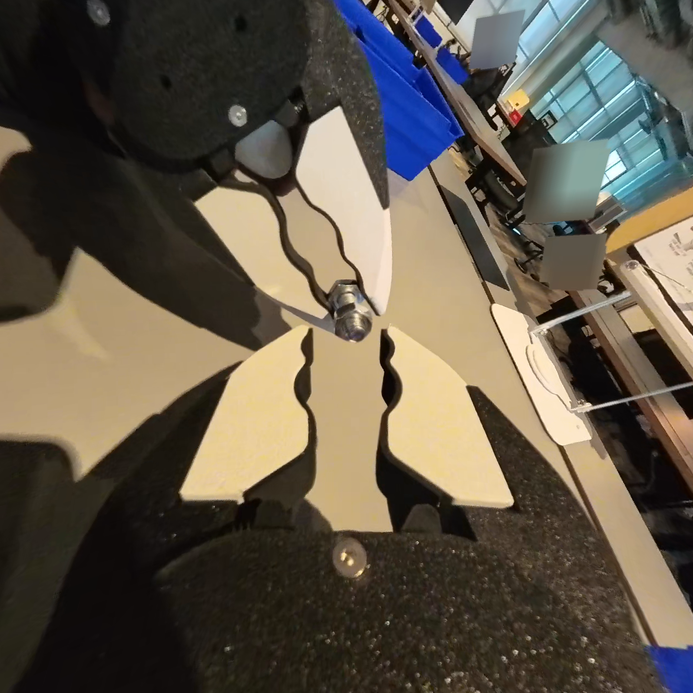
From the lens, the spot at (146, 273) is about 18.2 centimetres away.
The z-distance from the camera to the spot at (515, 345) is 45.5 centimetres.
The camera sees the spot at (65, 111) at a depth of 18.3 centimetres.
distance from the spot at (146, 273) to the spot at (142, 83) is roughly 11.0 centimetres
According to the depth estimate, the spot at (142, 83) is 9.7 centimetres from the camera.
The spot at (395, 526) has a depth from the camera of 20.1 centimetres.
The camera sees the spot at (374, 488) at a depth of 20.5 centimetres.
